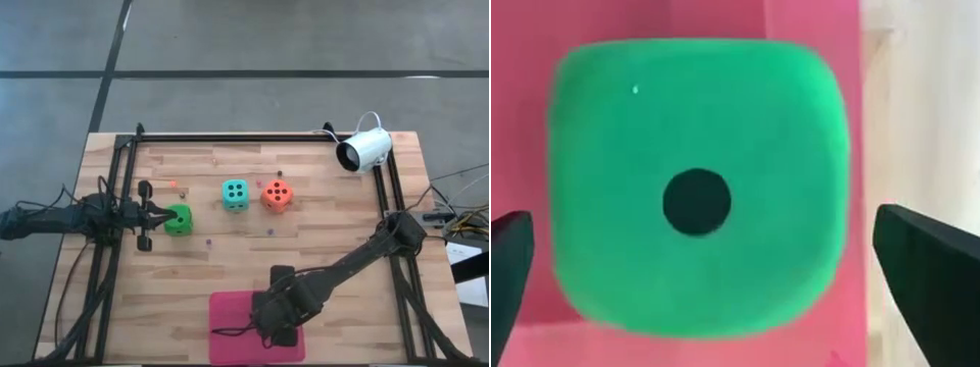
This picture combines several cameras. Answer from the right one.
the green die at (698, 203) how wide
Approximately 7.6 cm.

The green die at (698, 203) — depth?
Roughly 11.8 cm from the viewpoint.

